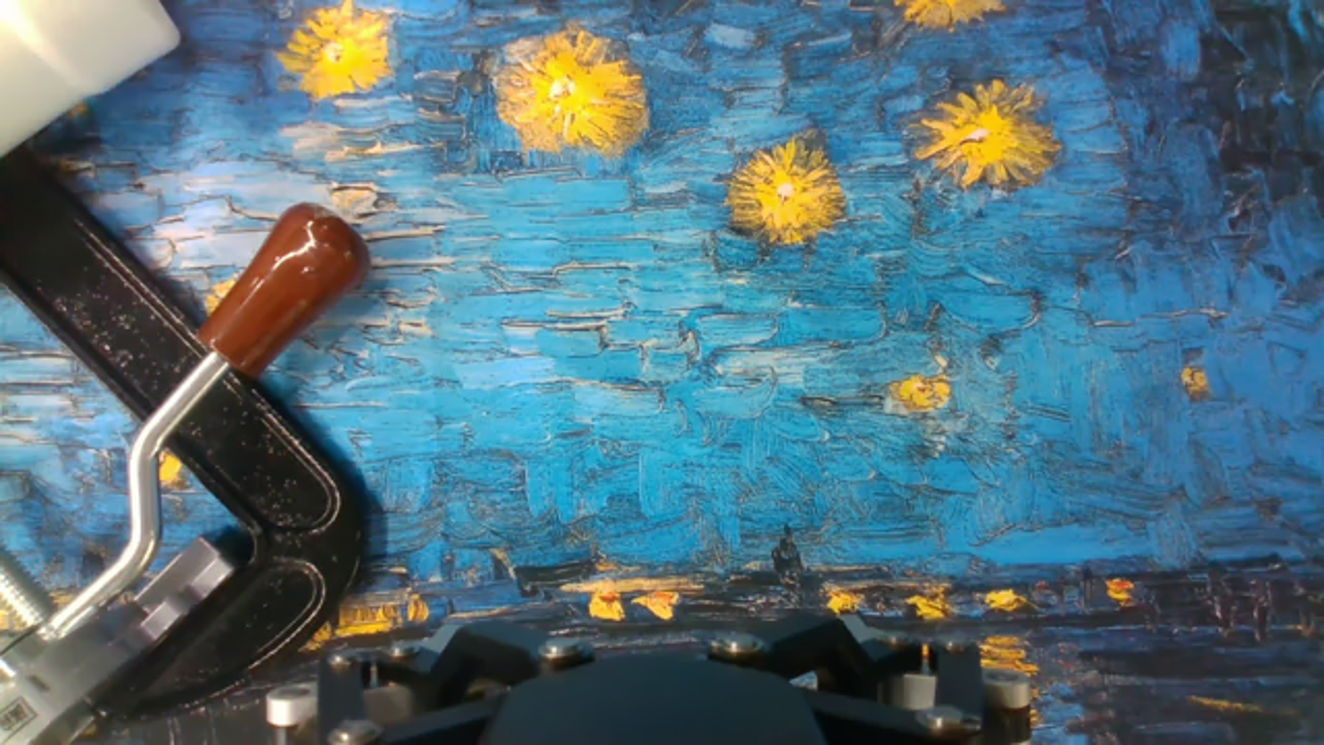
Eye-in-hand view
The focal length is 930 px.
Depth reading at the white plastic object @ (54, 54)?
about 0.348 m
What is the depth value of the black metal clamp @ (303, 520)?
about 0.406 m
